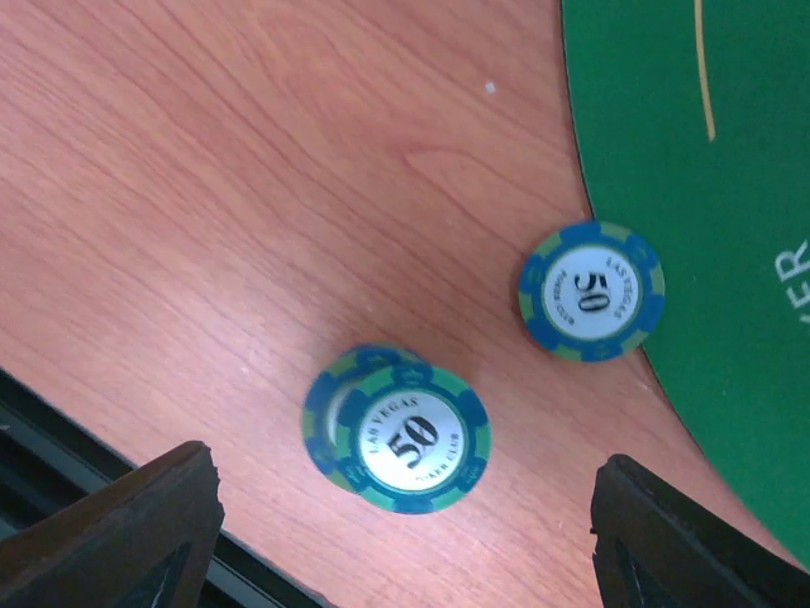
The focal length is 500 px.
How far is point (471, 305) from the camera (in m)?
0.145
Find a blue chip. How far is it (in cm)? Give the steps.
Position in the image: (591, 281)
Edge pixels: (519, 291), (663, 291)
Apparent span = 663 − 519 = 144 px
Actual span ≈ 4.0 cm
Distance = focal length × actual span ÷ apparent span = 500 × 4.0 ÷ 144 = 13.9 cm
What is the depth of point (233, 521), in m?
0.154
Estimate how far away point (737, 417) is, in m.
0.145
